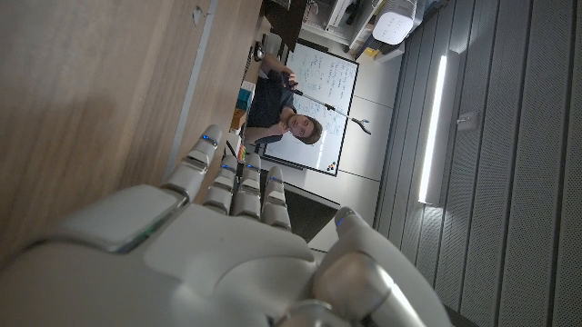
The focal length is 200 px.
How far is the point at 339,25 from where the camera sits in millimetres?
2195

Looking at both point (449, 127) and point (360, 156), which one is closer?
point (449, 127)

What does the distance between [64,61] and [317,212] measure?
2.521ft

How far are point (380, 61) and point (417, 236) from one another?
185.5cm

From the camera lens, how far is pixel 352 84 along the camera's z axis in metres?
2.12

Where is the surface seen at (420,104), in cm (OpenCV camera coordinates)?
(135.7, -60.6, 204.9)

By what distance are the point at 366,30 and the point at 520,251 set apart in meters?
1.97

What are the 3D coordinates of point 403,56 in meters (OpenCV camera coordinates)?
(1.437, -1.277, 2.492)

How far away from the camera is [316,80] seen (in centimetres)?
207.4

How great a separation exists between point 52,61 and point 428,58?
271.8 centimetres

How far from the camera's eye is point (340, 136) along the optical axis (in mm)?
2089

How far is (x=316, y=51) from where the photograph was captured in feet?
6.82

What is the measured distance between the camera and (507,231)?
115.2 cm

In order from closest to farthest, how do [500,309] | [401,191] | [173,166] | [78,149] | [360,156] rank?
[78,149] < [173,166] < [500,309] < [401,191] < [360,156]

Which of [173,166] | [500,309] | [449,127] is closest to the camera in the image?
[173,166]

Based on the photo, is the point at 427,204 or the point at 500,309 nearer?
the point at 500,309

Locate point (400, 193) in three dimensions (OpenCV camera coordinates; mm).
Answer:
(1147, 239, 2037)

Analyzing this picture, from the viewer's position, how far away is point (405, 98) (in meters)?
2.30

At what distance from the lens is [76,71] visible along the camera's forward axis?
100mm

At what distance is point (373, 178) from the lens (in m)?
2.37

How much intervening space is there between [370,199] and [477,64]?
143.0 cm

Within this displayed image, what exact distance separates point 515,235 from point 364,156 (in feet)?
4.52
